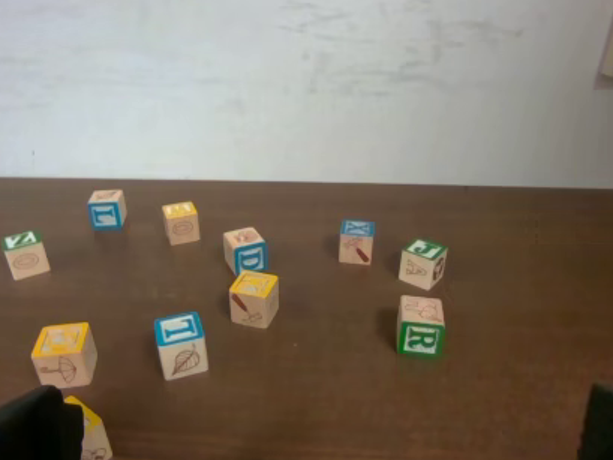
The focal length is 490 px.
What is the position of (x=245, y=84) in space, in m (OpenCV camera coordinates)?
(-0.073, -0.171, 0.576)

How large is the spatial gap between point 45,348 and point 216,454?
5.24 inches

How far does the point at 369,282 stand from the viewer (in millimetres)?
436

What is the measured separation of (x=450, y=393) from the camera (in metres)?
0.32

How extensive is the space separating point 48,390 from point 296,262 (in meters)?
0.38

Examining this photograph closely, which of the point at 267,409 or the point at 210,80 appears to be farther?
the point at 210,80

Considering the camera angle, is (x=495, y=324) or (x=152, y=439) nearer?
(x=152, y=439)

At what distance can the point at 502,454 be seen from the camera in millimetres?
281

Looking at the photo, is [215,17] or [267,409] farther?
[215,17]

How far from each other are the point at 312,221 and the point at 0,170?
421 mm

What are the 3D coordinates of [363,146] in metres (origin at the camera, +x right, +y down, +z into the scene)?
(0.071, -0.105, 0.611)

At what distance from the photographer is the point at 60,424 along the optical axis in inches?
3.16

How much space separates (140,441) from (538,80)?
0.56 metres

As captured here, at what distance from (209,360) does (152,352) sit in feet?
0.14

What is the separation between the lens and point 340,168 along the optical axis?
625mm

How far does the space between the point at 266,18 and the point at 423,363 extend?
40.5cm

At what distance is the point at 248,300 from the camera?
0.37 meters

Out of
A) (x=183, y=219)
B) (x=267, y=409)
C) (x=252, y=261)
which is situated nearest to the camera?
(x=267, y=409)

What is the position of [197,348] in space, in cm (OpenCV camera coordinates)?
(-7.4, 8.0, 32.7)

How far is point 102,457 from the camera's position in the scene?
272 millimetres

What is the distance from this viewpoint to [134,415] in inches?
11.93

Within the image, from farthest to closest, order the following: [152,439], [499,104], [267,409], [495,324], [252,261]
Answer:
1. [499,104]
2. [252,261]
3. [495,324]
4. [267,409]
5. [152,439]

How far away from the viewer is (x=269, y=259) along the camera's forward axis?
46.7 centimetres
